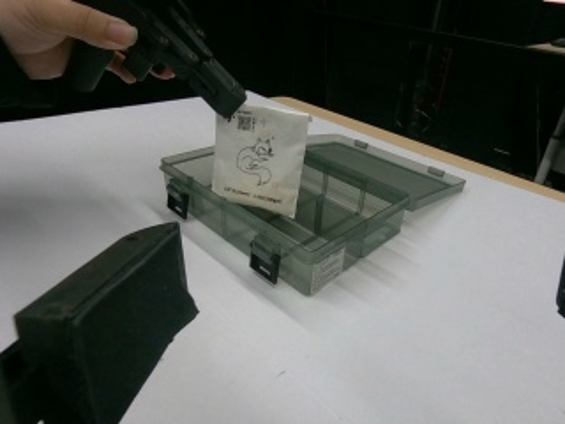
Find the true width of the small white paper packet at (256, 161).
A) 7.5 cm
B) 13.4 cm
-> A)
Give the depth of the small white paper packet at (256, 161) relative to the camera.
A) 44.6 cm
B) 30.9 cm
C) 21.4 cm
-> B)
